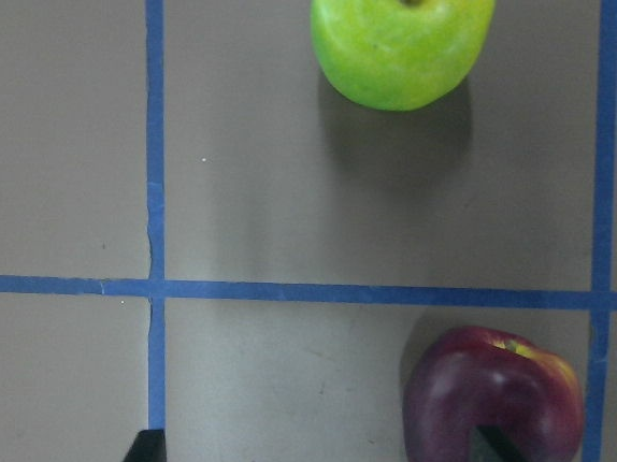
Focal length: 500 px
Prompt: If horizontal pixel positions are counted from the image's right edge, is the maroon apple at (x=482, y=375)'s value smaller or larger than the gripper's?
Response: smaller

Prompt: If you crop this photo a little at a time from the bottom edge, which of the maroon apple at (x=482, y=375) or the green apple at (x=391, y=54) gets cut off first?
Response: the maroon apple

